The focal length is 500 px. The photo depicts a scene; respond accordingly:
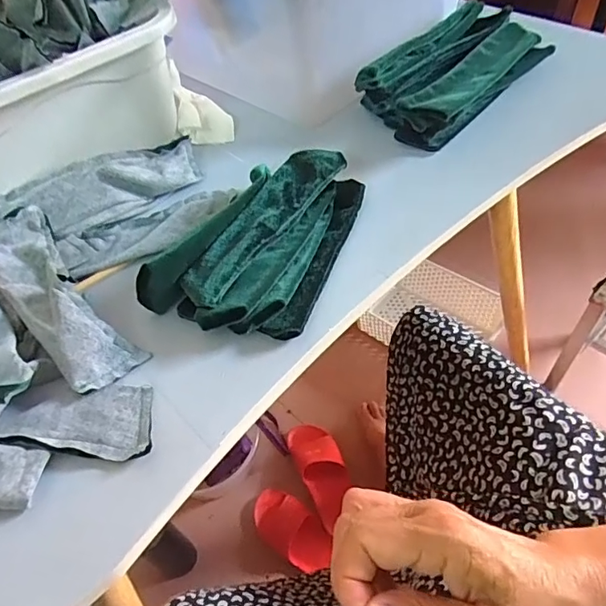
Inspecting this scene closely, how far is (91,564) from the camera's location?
0.838ft

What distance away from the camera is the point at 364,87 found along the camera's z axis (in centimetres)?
49.4

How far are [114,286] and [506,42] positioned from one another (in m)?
0.44

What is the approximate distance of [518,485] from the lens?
451 mm

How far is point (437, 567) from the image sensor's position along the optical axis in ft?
0.75

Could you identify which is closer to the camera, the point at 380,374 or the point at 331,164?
the point at 331,164

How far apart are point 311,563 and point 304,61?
2.520ft

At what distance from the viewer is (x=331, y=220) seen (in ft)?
1.35

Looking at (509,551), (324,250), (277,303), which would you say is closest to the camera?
(509,551)

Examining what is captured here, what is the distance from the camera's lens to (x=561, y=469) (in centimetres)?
43.5

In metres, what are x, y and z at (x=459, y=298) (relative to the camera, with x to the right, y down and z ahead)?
(0.353, -0.011, 1.133)

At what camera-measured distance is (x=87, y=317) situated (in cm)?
33.4

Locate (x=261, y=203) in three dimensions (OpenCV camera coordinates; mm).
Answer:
(-32, -77, 386)

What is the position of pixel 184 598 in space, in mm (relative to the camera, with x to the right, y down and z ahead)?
(-124, 307, 508)

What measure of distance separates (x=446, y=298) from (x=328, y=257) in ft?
2.72

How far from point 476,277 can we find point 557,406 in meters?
0.77

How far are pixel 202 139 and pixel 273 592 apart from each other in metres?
0.49

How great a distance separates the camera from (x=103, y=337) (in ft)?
1.09

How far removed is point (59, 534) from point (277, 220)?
24.4 cm

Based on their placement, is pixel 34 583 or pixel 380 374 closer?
pixel 34 583

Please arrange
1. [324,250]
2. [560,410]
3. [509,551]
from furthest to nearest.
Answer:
[560,410] → [324,250] → [509,551]

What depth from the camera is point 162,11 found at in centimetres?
42.0

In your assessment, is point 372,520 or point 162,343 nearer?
point 372,520
